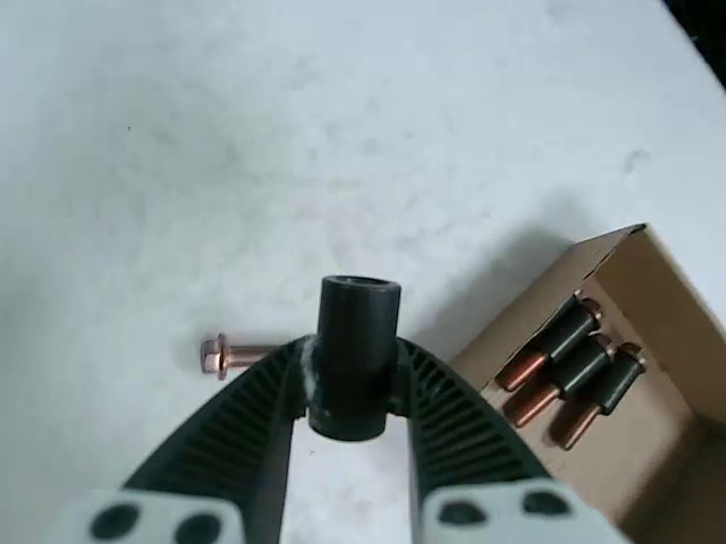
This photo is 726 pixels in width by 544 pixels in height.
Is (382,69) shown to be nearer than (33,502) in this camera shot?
No

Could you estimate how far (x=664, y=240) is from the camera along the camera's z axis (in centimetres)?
34.5

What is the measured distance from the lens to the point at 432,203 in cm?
28.6

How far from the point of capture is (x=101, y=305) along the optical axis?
21.7 centimetres

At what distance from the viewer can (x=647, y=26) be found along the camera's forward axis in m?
0.383

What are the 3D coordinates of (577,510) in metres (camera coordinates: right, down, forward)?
(0.030, 0.035, 0.075)

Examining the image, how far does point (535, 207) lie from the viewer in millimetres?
311

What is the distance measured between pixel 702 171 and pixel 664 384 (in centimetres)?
16.3

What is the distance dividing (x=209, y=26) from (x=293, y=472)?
0.726 ft

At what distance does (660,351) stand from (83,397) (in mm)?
313

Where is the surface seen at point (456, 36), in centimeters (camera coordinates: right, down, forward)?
(5.1, -14.5, 31.6)

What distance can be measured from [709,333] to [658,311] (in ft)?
0.090

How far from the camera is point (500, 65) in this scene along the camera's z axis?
0.324 m

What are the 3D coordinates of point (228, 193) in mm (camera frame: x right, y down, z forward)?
(-70, -38, 246)

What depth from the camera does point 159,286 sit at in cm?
22.7

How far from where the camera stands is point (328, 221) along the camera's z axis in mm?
261

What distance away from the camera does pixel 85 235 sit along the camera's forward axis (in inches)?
8.66

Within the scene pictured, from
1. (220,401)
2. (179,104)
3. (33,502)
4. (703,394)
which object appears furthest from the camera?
(703,394)

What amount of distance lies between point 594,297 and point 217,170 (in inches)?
9.02

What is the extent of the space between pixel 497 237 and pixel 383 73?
0.114m

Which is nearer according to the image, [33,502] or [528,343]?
[33,502]

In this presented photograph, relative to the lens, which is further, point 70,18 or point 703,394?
point 703,394

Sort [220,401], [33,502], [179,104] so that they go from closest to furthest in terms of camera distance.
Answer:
[220,401], [33,502], [179,104]
